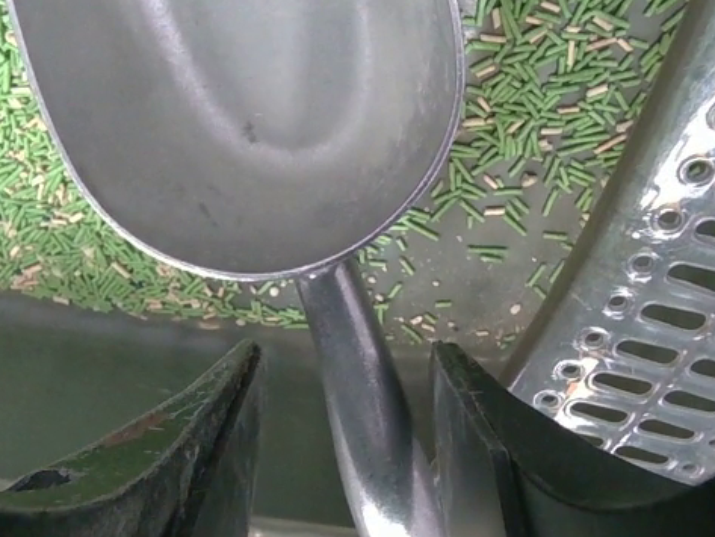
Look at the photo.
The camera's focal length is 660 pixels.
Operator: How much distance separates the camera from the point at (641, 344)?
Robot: About 5.1 inches.
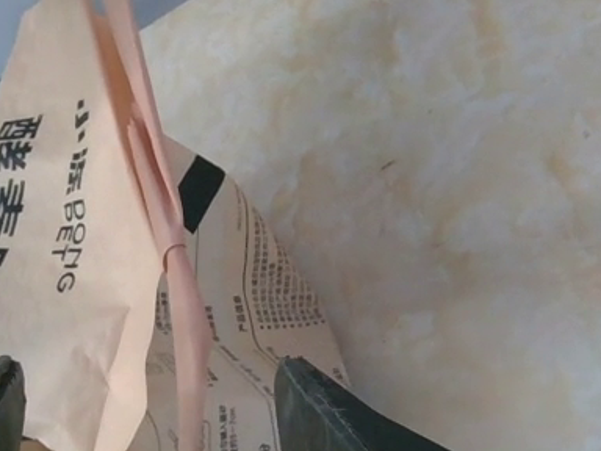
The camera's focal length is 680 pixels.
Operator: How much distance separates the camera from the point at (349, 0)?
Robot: About 17.2 inches.
